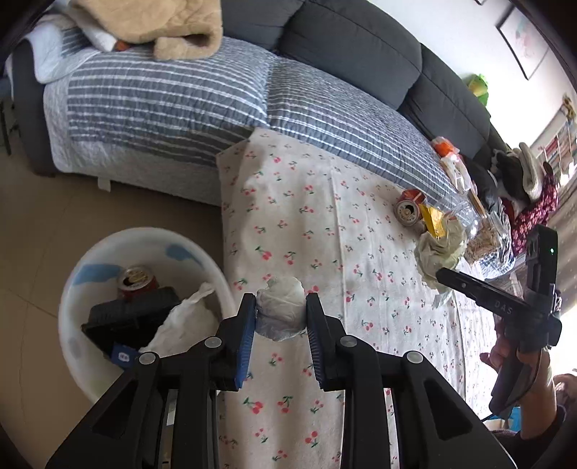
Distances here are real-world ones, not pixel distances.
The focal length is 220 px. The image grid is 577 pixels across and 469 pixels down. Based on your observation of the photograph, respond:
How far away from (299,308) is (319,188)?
0.762 feet

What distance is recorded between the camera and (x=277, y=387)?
0.163m

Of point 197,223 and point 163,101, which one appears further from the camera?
point 197,223

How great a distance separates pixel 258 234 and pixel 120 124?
36.6 cm

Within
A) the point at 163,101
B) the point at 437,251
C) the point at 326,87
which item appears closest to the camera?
the point at 437,251

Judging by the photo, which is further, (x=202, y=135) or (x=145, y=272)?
(x=202, y=135)

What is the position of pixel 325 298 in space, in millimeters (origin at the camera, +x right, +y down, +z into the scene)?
(45, 57, 222)

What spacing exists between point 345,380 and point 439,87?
3.914 feet

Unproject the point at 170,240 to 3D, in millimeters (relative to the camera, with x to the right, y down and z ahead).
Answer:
(-106, -3, 192)

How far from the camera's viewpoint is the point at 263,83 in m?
0.377

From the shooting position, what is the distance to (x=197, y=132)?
334 millimetres

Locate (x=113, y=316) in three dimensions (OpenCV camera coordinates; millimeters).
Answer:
(-151, 66, 148)

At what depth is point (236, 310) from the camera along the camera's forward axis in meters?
0.184

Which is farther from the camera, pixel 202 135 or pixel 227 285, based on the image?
pixel 202 135

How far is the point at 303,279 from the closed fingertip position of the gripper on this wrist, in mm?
97

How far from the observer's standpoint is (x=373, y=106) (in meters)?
0.579

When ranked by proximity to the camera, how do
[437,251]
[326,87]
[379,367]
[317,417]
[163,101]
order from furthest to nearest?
[326,87] > [163,101] > [437,251] > [317,417] > [379,367]

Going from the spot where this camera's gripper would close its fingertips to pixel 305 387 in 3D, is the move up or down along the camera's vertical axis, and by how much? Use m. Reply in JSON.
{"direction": "down", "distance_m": 0.093}

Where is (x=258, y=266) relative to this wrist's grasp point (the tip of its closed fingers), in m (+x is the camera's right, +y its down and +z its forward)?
(-0.023, -0.012, 0.086)

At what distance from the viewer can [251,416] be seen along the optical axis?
14.0 cm

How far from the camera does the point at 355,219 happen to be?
30.6cm

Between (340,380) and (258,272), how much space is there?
0.157 m

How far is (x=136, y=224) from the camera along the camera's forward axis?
474mm

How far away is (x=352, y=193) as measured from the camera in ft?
1.109

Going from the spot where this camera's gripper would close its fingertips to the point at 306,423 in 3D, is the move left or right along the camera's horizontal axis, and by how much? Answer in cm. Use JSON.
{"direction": "right", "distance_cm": 2.2}

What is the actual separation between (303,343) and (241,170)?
22.5 centimetres

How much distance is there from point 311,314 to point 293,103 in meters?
0.392
